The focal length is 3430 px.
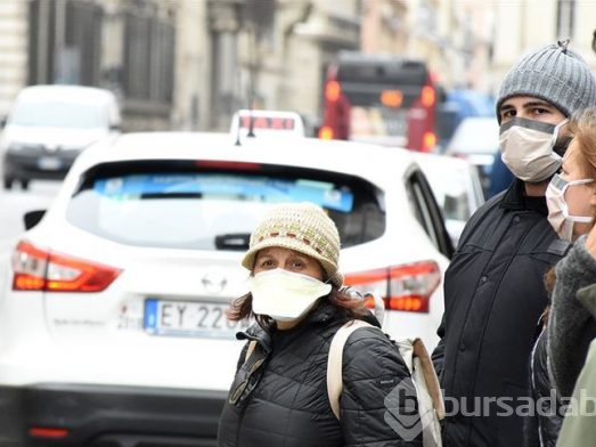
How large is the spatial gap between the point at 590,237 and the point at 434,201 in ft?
31.0

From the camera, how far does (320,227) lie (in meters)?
7.95

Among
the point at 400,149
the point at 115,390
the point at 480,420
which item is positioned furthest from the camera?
the point at 400,149

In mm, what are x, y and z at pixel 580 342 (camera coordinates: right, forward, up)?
(479, 5812, -202)

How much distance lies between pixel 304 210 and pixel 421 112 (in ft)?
220

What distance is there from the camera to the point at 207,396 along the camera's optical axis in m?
12.6

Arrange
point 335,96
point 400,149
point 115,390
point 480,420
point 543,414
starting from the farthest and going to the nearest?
point 335,96 > point 400,149 > point 115,390 > point 480,420 > point 543,414

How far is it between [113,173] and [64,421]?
1174 mm

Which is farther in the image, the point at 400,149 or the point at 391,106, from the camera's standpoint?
the point at 391,106

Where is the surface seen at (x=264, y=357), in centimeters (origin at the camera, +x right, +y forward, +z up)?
(-7, 768, -30)

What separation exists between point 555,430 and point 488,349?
147cm

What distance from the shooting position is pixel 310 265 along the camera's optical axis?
796 centimetres

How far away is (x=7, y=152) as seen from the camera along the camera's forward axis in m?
67.3

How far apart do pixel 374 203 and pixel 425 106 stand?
6183 cm

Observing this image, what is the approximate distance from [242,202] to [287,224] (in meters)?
5.27

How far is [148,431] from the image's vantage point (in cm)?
1256

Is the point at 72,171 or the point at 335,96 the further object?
the point at 335,96

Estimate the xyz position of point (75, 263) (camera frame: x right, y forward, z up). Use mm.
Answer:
(-827, 12757, -151)

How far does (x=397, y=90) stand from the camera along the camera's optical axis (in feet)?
247

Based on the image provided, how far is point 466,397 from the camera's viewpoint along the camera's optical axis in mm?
8327

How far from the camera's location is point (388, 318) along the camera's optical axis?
12.7 metres

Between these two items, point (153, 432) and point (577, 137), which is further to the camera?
point (153, 432)

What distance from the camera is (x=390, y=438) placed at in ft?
23.9
